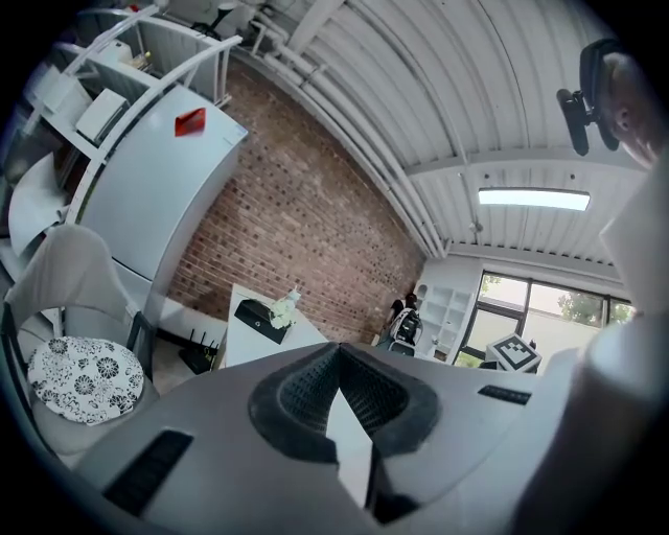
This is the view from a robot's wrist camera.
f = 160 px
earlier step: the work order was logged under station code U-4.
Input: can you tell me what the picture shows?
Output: it's a wide fisheye view over a gripper in an indoor workspace, with a chair and desk on the left, a brick surface in the middle, windows on the right and part of a person at the right edge.
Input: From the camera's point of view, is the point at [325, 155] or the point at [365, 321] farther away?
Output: the point at [365, 321]
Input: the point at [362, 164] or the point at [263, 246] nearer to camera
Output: the point at [263, 246]
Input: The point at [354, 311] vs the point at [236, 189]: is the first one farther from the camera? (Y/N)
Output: Y
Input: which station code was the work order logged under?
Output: station code U-4
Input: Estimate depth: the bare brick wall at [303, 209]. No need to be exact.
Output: 1.5 m
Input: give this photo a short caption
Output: a fisheye view of a bright workspace with desks, a chair and a ribbed white ceiling.
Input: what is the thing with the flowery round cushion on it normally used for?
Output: it's a chair, so it's normally used for sitting on.
